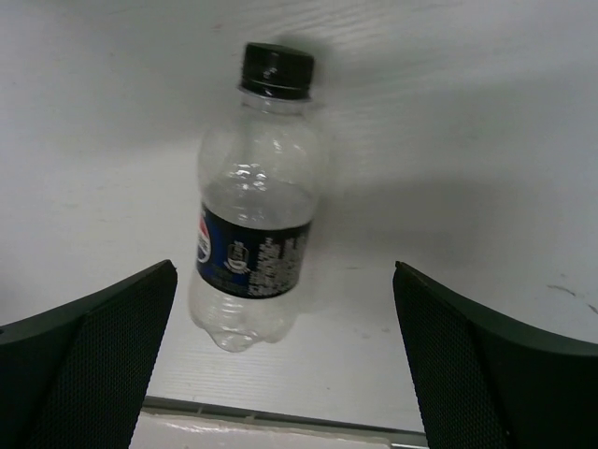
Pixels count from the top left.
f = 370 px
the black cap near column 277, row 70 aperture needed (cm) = 2
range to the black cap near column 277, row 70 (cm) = 14
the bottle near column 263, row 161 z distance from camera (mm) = 157
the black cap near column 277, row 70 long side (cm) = 3
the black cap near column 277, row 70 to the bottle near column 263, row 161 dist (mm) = 37
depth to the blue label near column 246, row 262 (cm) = 17
